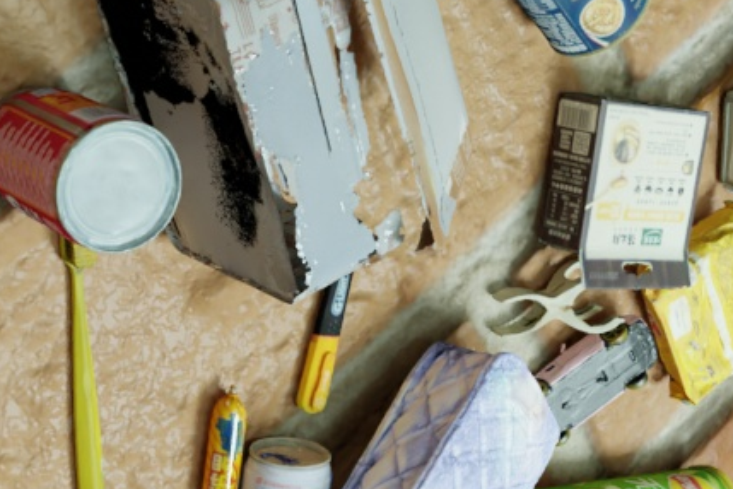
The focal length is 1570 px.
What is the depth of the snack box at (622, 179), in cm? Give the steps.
Edges: (630, 101), (607, 289)
Physical size across the view ≈ 13.0 cm
Size in the image = √((630 − 607)² + (289 − 101)²) = 189 px
Distance = focal length × physical size ÷ size in the image = 1570 × 13.0 ÷ 189 = 108.0 cm
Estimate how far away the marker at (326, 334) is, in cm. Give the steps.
Edges: (338, 277), (310, 414)
Physical size across the view ≈ 8.5 cm
Size in the image = √((338 − 310)² + (414 − 277)²) = 140 px
Distance = focal length × physical size ÷ size in the image = 1570 × 8.5 ÷ 140 = 95.3 cm
